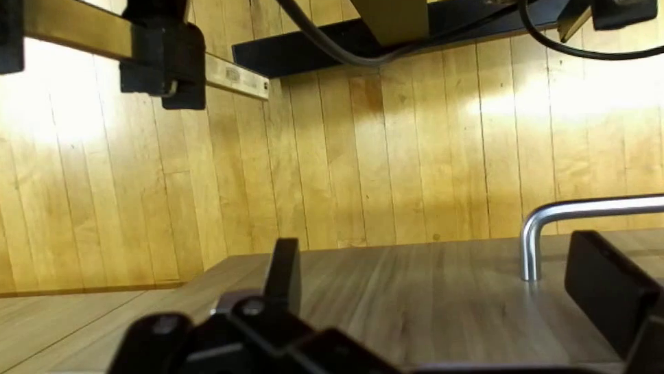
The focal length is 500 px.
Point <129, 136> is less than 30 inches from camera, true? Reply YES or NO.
NO
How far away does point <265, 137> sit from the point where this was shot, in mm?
Its depth is about 986 millimeters.
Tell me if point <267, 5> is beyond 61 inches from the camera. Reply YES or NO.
NO
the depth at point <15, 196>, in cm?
Roughly 111.8 centimeters from the viewpoint.
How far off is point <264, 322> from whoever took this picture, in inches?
It's about 4.2 inches away.
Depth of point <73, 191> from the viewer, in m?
About 1.088 meters.
